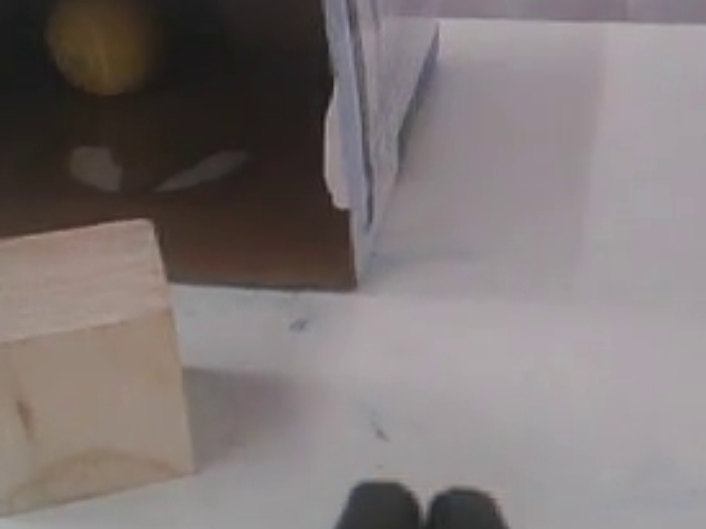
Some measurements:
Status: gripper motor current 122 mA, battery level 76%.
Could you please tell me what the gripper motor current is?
The gripper motor current is 122 mA.
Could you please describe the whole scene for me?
A pale wooden block sits on a white surface in front of an open box with a dark brown interior. A round yellowish object is inside the box, towards the back. The dark tips of a gripper show at the bottom edge of the photo.
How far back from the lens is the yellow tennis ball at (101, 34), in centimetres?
about 62.9 cm
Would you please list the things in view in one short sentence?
I can see a wooden block, an open box, a round yellowish object, a white surface and two dark gripper tips.
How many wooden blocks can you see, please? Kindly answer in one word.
One
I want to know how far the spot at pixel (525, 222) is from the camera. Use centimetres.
about 52.7 cm
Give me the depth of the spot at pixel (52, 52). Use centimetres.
about 65.4 cm
